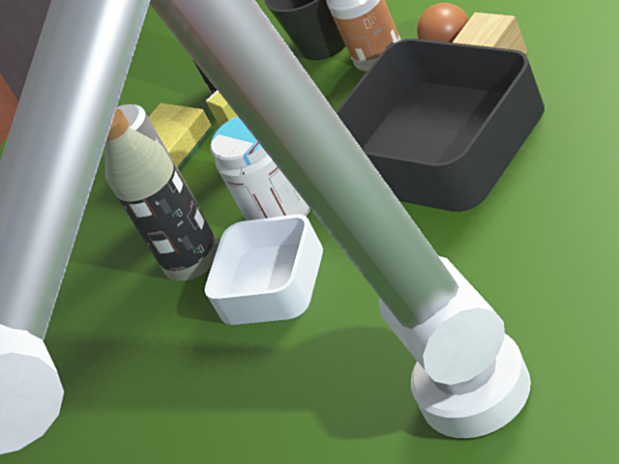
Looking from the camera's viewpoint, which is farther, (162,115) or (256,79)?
(162,115)

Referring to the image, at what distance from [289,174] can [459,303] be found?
0.190 metres

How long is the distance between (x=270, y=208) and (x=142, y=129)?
0.487ft

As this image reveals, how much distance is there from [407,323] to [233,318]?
11.62 inches

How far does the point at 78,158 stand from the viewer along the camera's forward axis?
85.9 centimetres

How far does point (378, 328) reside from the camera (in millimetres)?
1331

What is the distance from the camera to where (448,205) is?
1399 mm

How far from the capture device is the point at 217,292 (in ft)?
4.628

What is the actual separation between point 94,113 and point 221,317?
564 mm

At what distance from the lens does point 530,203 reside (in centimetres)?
137.2

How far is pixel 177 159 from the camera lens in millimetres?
1598

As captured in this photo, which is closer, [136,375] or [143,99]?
[136,375]

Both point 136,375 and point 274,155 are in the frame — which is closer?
point 274,155

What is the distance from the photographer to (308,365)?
4.365 feet

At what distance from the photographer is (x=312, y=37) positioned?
162.7cm

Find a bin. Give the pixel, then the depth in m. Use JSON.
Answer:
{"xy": [442, 118], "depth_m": 1.501}

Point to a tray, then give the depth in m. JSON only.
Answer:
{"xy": [264, 270], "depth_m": 1.438}

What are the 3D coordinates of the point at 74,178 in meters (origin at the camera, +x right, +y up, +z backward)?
(-0.134, 0.031, -0.859)

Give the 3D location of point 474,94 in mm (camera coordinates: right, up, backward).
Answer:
(166, 139, -1509)
